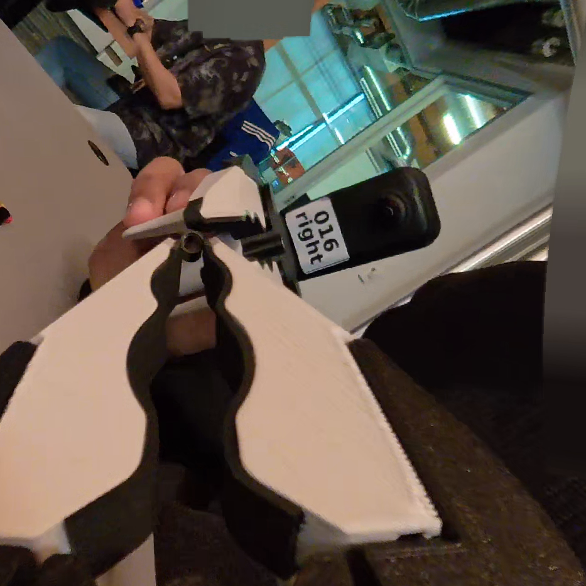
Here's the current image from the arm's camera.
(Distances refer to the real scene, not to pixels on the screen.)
distance from the point at (39, 44) to the point at (511, 125) is roughly 124 inches
distance from the point at (45, 546) to the point at (400, 504) is roughly 2 inches
The range from the camera to the point at (123, 541) is 3 inches.
Between the point at (511, 125) and the point at (45, 546), the lens is nearest to the point at (45, 546).
The point at (406, 532) has a depth from the camera of 3 inches.
